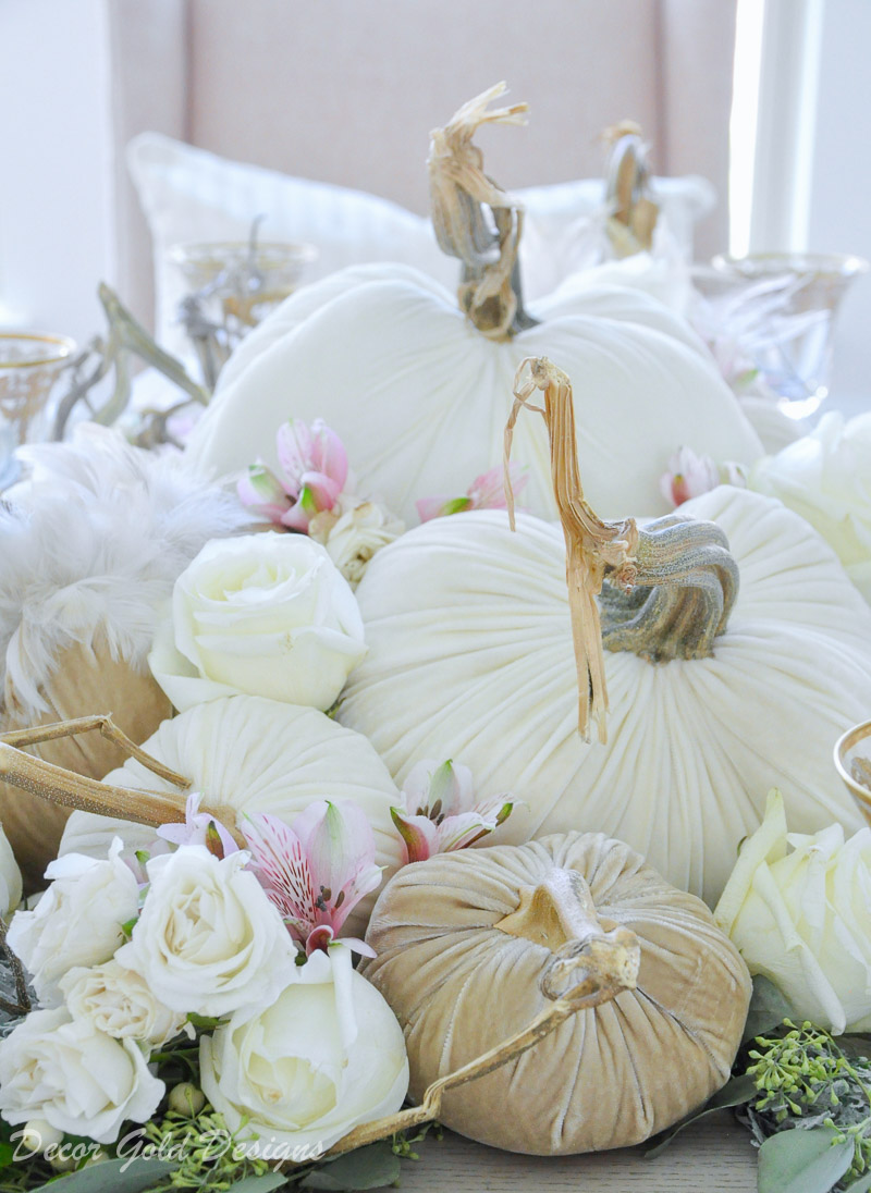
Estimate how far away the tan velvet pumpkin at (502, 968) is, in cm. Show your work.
Endpoints: (367, 978), (752, 980)
True size ≈ 13.3 cm
Size in the image = √((752 - 367)² + (980 - 978)²) = 385 px
Focal length ≈ 1160 px
Depth = focal length × true size / size in the image = 1160 × 13.3 / 385 = 40.1 cm
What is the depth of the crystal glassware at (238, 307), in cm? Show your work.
Endpoints: (311, 251), (204, 385)
True size ≈ 16.5 cm
Size in the image = √((311 - 204)² + (385 - 251)²) = 171 px
Depth = focal length × true size / size in the image = 1160 × 16.5 / 171 = 111.9 cm
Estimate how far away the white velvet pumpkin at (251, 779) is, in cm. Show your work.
Endpoints: (66, 822), (402, 847)
True size ≈ 13.9 cm
Size in the image = √((402 - 66)² + (847 - 822)²) = 337 px
Depth = focal length × true size / size in the image = 1160 × 13.9 / 337 = 47.8 cm
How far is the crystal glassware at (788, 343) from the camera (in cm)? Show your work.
Endpoints: (793, 253), (793, 418)
True size ≈ 16.5 cm
Size in the image = 418 - 253 = 165 px
Depth = focal length × true size / size in the image = 1160 × 16.5 / 165 = 116.0 cm
